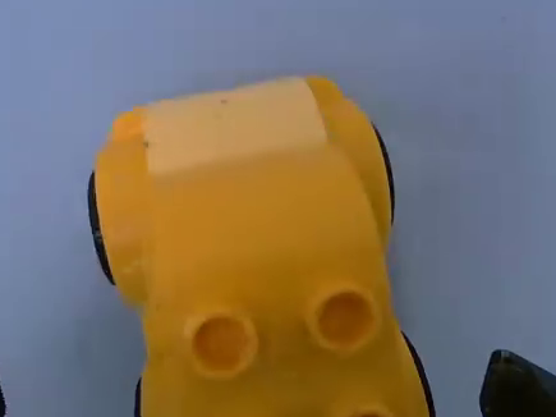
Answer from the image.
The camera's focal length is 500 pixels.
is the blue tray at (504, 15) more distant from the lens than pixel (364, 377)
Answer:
yes
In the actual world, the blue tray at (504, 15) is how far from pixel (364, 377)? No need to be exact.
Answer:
11 centimetres
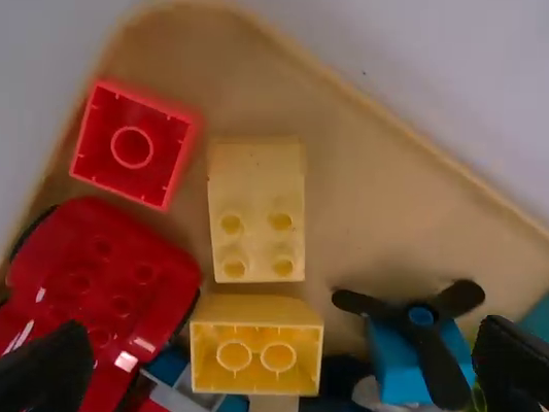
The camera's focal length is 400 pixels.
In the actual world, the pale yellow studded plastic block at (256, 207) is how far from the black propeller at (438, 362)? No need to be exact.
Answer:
8 centimetres
